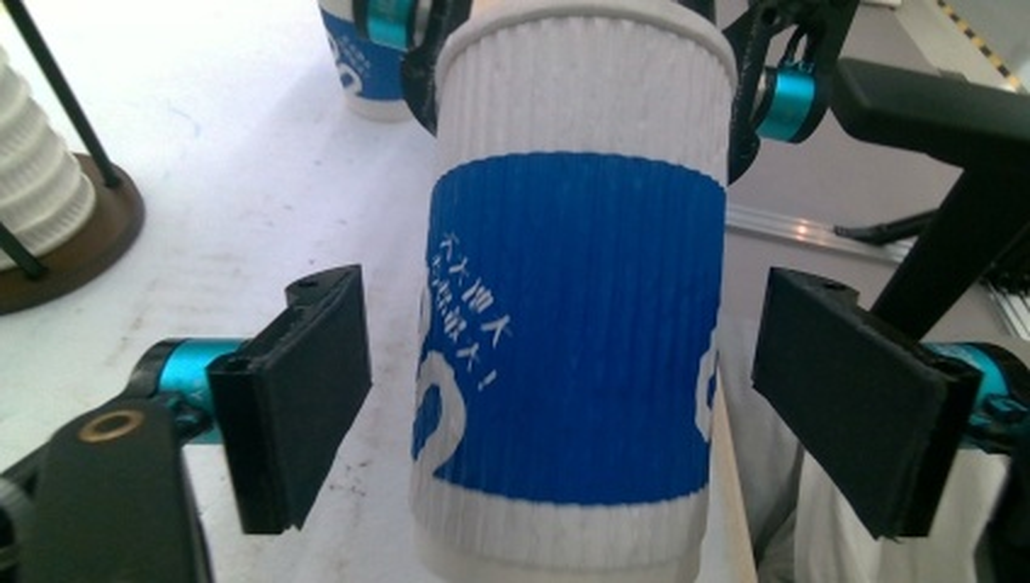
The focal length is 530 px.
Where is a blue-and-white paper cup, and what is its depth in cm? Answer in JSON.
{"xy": [576, 214], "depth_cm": 7.8}
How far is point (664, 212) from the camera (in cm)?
8.0
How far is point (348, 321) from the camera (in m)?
0.096
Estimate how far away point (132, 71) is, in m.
0.361
